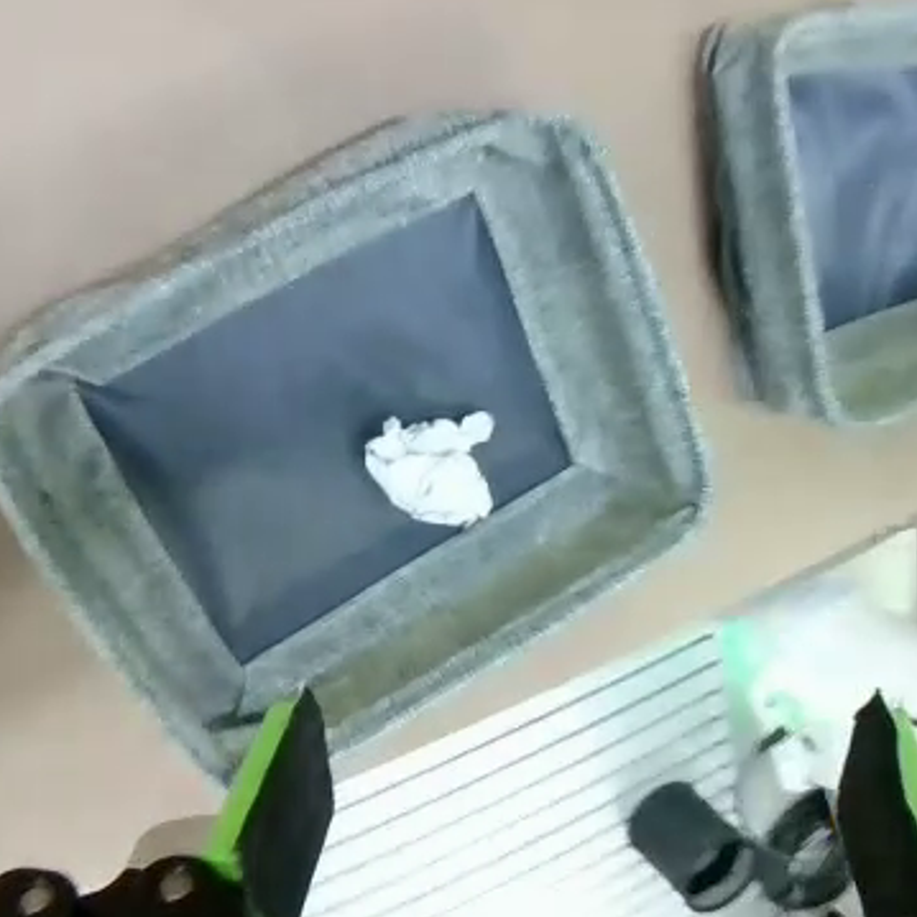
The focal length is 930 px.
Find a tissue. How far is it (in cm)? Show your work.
Pixel: (430, 466)
Edge pixels: (366, 469), (478, 469)
Size in pixels = 478 - 366 = 112 px
True size ≈ 5.6 cm
Depth = focal length × true size / size in pixels = 930 × 5.6 / 112 = 46.5 cm
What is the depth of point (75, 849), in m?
0.420
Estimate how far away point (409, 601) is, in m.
0.476
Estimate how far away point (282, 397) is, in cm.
43.3
